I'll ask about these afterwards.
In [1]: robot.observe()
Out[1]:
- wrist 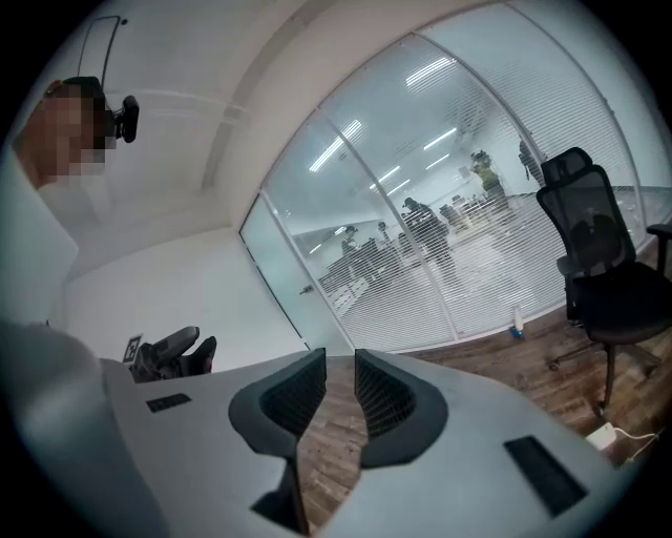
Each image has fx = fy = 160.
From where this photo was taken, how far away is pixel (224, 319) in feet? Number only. 5.3
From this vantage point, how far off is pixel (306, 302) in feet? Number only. 5.6
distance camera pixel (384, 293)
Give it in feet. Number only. 3.9
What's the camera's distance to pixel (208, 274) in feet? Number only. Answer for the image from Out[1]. 5.4
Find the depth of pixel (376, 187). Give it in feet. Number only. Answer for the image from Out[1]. 3.2
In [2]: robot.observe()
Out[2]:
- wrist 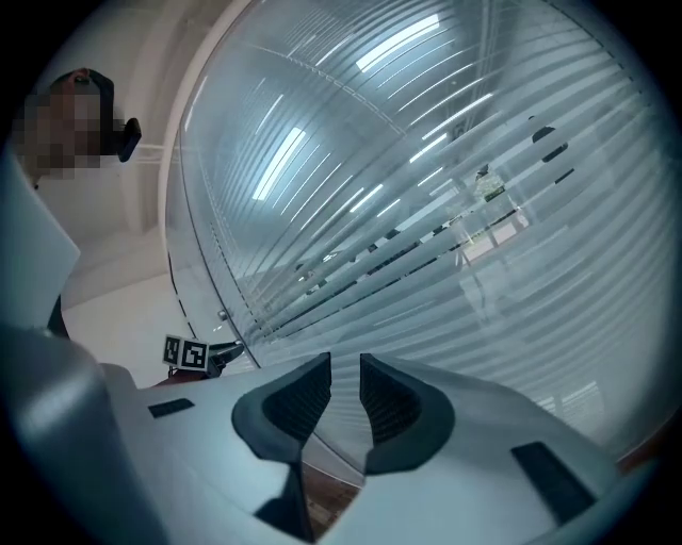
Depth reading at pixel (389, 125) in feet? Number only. 0.4
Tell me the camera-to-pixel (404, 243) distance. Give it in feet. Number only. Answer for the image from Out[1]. 3.3
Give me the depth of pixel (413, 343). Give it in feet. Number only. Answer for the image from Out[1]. 4.0
